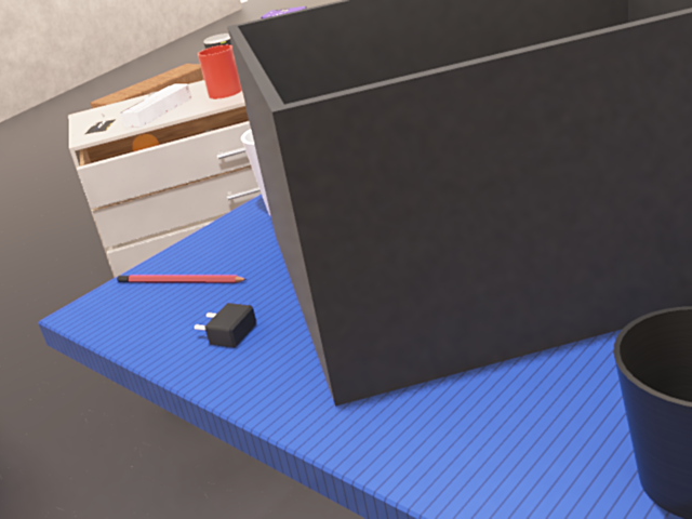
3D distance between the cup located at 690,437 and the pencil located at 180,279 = 49.9 centimeters
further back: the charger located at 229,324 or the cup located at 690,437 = The charger
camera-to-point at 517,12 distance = 76.7 centimeters
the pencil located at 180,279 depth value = 75.9 centimeters
